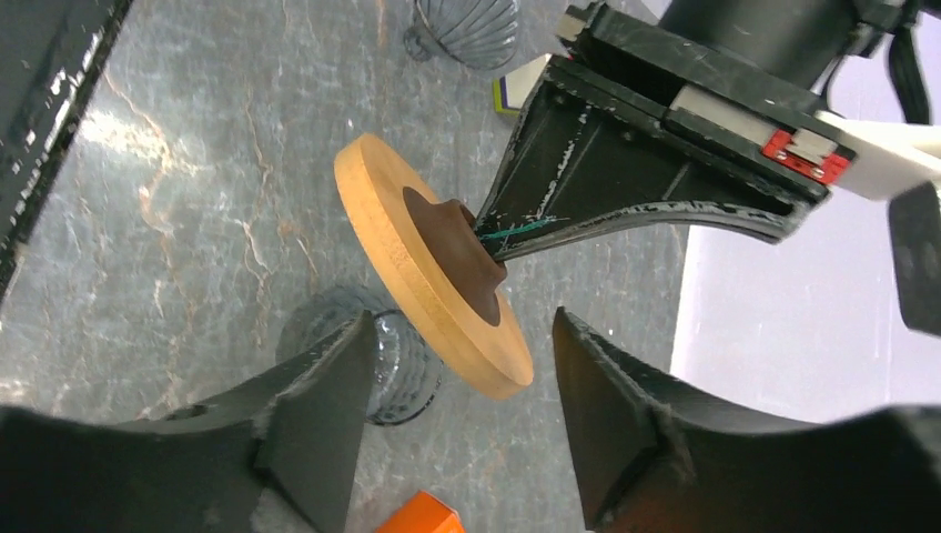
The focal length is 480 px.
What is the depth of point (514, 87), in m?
0.477
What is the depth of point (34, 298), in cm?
27.9
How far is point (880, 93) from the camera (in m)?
0.615
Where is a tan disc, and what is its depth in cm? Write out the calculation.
Position in the image: (478, 343)
Edges: (348, 145), (512, 393)
Apparent span = √((512 - 348)² + (393 - 145)²) = 297 px
Actual span ≈ 10.5 cm
Depth = focal length × actual span / apparent span = 480 × 10.5 / 297 = 17.0 cm
